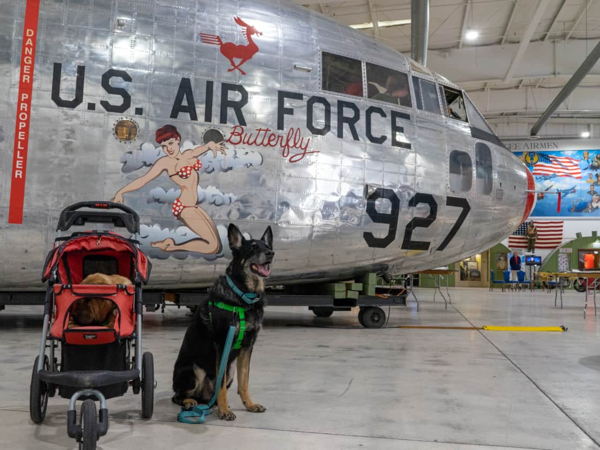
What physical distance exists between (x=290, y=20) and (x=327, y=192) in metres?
2.88

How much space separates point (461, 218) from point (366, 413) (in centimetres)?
611

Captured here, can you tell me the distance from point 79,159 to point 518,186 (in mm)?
7670

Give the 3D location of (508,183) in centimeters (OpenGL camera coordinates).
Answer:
(384, 77, -969)

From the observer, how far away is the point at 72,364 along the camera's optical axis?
3.13 meters

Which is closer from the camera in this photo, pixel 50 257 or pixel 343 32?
pixel 50 257

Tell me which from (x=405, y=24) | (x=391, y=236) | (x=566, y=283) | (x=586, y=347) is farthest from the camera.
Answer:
(x=566, y=283)

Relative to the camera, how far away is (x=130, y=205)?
7071 millimetres

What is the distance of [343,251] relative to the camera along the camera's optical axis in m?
8.43

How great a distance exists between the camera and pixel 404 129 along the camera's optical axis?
881 cm

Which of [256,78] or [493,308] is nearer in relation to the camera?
[256,78]

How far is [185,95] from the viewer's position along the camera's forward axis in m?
7.47

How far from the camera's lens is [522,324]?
33.9 ft

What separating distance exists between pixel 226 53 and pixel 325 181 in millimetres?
2468

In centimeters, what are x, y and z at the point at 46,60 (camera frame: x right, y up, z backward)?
(-347, 225, -694)

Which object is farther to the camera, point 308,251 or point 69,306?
point 308,251

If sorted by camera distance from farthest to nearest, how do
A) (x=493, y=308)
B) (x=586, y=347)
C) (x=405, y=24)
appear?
(x=405, y=24), (x=493, y=308), (x=586, y=347)

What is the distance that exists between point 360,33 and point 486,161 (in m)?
3.24

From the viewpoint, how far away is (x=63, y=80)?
696cm

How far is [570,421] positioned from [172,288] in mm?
5741

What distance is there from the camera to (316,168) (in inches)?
317

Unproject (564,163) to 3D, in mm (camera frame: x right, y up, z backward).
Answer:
(17862, 4171, -35646)

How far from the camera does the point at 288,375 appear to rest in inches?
195
